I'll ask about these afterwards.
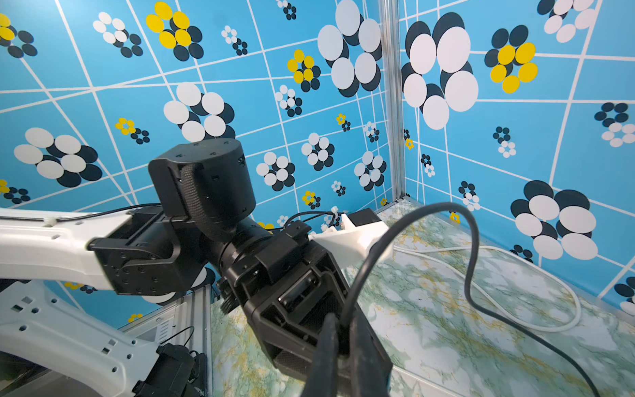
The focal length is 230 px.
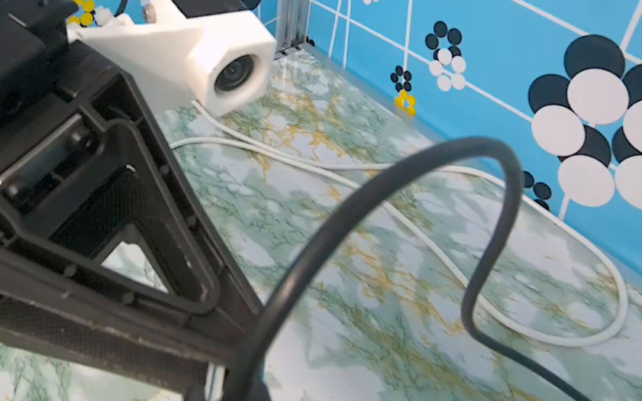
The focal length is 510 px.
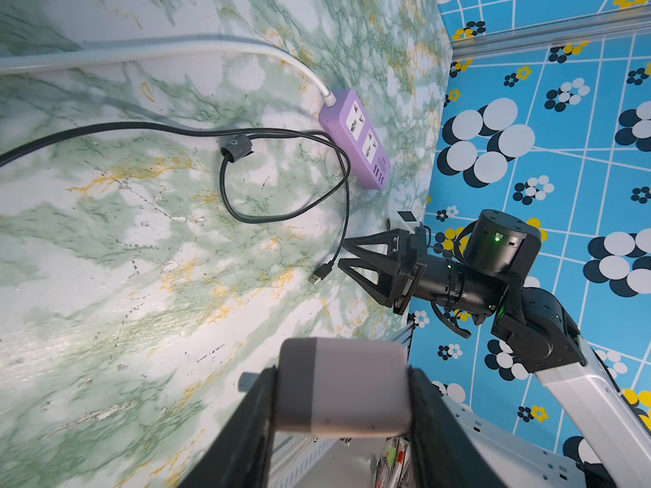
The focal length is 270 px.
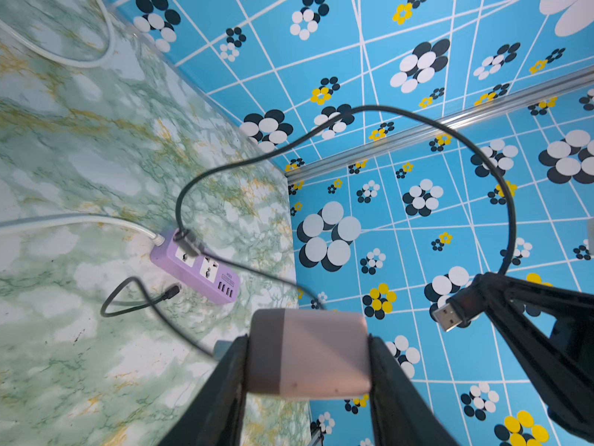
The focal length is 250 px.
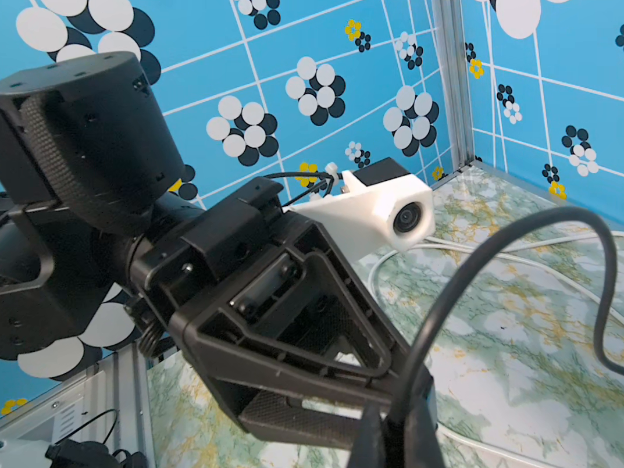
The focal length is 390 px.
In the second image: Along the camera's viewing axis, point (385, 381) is 48.6 cm out.
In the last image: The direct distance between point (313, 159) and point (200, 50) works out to 25.1 cm.
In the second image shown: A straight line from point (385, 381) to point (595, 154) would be 31.9 cm long.
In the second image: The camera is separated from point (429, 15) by 67.0 cm.
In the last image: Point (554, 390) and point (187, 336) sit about 44.6 cm from each other.
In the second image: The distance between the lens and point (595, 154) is 60.8 cm.
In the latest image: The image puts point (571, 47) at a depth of 50.4 cm.
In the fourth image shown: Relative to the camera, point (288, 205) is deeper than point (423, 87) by 21.6 cm.
